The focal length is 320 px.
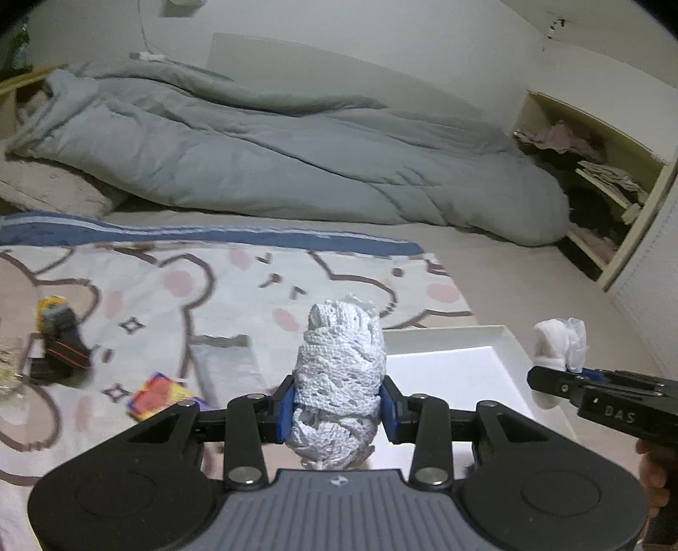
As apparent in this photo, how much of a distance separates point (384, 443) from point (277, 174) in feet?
1.890

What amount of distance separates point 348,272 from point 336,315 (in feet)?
1.387

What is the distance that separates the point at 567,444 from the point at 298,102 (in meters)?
1.033

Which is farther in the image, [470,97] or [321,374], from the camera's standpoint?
[470,97]

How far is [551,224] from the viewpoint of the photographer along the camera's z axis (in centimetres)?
100.2

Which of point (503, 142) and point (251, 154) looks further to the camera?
point (503, 142)

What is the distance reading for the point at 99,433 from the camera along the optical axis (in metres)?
0.248

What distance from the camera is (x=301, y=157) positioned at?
2.206 ft

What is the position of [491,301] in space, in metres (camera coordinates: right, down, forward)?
(0.352, -0.016, 0.667)

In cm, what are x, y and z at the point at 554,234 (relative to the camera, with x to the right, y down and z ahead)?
(87.3, -30.1, 103.3)

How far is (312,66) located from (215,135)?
55.8 cm

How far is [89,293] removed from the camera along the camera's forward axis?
36.4 centimetres

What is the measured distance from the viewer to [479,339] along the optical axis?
0.501m

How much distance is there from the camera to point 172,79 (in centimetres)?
59.8

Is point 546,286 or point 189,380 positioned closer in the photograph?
point 189,380

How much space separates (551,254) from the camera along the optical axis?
1057 millimetres

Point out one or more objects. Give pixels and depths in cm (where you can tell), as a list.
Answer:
- tray (504, 338): 49.7 cm
- grey duvet (295, 162): 66.9 cm
- cartoon-print mat (220, 293): 43.9 cm
- rolled white lace cloth (339, 365)
- colourful packet (160, 393): 29.8 cm

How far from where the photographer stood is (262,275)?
0.483 metres
